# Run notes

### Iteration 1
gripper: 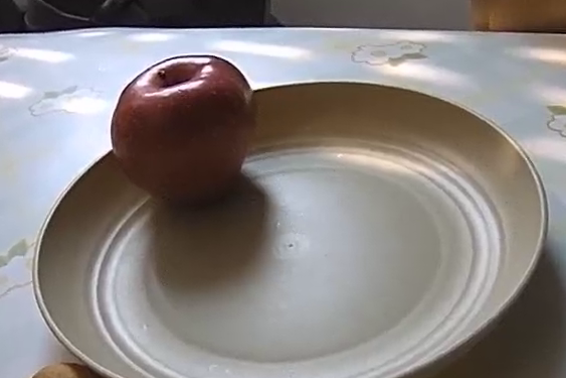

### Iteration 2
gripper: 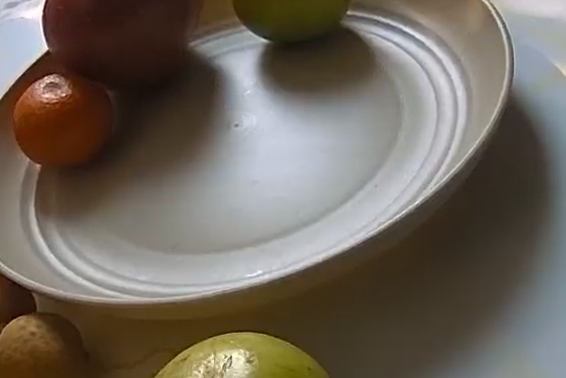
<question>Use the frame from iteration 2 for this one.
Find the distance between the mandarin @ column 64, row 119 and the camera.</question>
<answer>Approximately 0.266 metres.</answer>
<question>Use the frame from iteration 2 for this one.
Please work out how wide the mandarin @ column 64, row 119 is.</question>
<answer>Approximately 0.040 metres.</answer>
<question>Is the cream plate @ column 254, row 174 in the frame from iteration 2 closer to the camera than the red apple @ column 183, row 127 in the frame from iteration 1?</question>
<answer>Yes.</answer>
